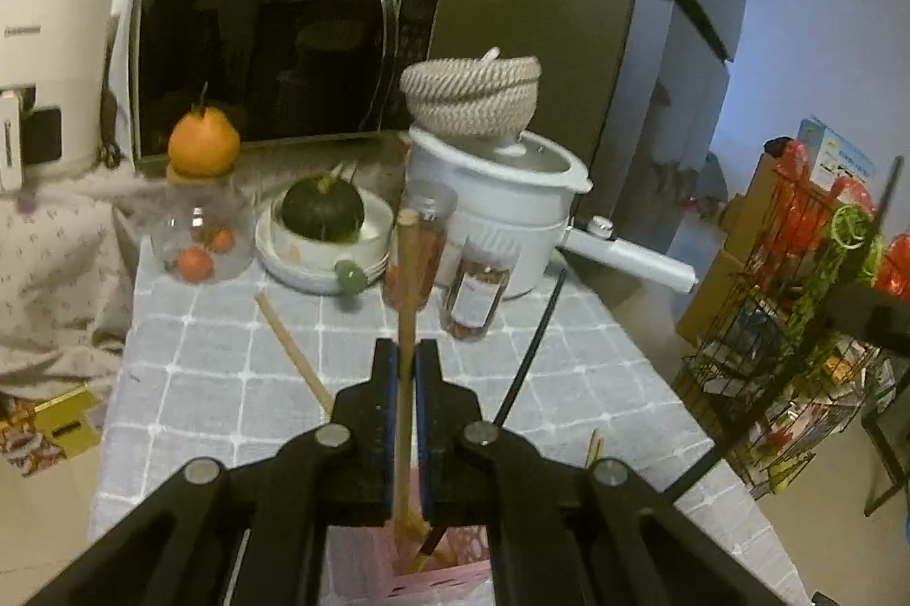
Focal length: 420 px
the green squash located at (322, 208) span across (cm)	9.7
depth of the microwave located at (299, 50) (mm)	498
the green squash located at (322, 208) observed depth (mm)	468
